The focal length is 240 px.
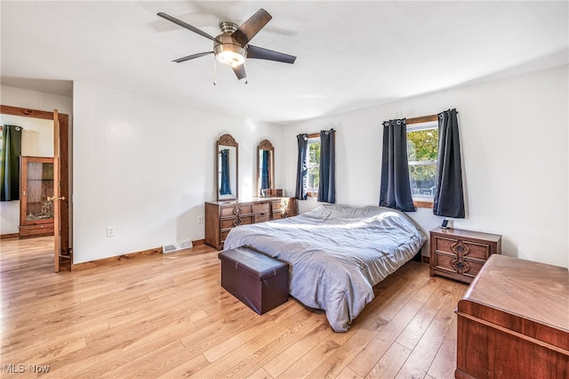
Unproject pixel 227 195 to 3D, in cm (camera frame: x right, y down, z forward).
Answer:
(-111, 11, 462)

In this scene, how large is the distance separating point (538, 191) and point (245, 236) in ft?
10.9

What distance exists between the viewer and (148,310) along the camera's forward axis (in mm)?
2184

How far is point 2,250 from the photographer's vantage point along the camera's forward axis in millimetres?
3844

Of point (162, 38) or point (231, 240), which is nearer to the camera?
point (162, 38)

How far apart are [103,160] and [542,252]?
547 cm

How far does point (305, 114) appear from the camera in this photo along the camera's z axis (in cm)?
452

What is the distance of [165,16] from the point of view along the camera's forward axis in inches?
56.0

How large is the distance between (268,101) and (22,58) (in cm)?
272

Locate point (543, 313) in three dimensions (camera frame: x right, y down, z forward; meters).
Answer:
(1.41, 0.67, 1.30)

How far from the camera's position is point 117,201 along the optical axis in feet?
11.3

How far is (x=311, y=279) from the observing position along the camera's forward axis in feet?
7.11

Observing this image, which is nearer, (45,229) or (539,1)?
(539,1)

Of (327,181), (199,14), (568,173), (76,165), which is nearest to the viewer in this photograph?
(199,14)

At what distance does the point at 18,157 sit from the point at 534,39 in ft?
25.9

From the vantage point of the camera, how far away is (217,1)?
5.27ft

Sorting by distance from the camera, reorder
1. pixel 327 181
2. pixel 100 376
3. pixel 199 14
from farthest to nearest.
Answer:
pixel 327 181
pixel 199 14
pixel 100 376

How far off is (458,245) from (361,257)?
143 centimetres

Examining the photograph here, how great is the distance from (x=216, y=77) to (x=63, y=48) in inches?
54.5

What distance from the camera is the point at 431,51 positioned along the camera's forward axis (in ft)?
7.26

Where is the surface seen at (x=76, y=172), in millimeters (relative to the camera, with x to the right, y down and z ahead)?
(-2693, -225, 3105)

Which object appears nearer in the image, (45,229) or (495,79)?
(495,79)

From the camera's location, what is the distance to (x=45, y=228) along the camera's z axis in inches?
190
